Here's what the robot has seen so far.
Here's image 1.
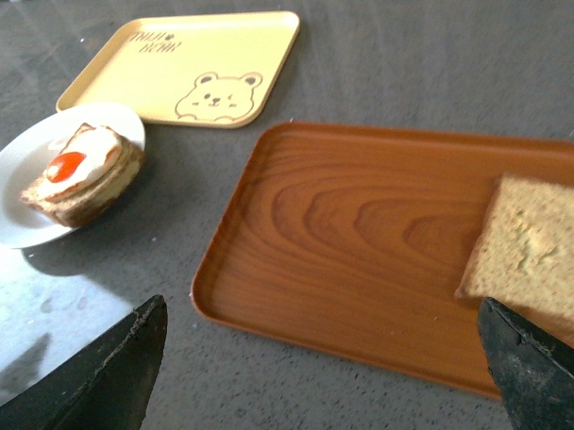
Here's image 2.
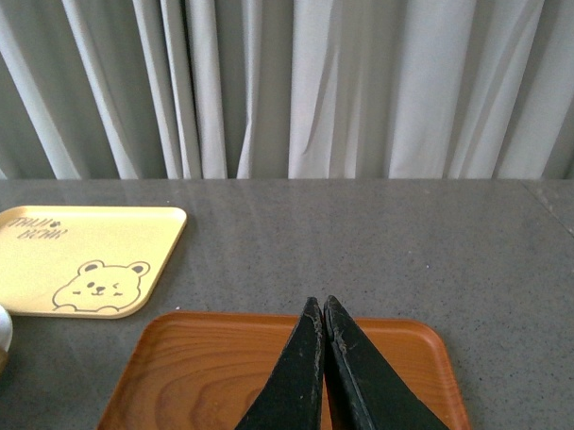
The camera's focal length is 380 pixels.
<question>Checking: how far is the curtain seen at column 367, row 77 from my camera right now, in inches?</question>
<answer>It's about 23.4 inches away.</answer>
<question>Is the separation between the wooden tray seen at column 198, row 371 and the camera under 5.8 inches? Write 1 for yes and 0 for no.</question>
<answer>0</answer>
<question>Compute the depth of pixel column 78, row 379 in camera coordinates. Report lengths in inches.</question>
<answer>14.0 inches or so.</answer>
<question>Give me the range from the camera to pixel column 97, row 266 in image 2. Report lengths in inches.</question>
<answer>The camera is 19.4 inches from pixel column 97, row 266 in image 2.</answer>
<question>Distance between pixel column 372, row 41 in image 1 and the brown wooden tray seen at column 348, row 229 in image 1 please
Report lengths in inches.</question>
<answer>The distance is about 10.8 inches.</answer>
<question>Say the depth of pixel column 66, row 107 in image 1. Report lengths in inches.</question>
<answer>Its depth is about 20.6 inches.</answer>
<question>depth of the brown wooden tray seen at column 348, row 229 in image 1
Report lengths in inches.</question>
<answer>Looks like 12.6 inches.</answer>
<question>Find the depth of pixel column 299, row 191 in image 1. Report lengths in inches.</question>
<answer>Somewhere near 13.9 inches.</answer>
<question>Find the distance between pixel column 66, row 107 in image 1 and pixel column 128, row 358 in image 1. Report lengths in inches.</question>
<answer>Roughly 21.7 inches in a straight line.</answer>
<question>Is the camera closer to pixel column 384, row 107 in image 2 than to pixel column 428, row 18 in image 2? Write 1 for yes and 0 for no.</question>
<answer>0</answer>
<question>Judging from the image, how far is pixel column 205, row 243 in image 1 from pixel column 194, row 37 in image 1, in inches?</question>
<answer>Just about 14.4 inches.</answer>
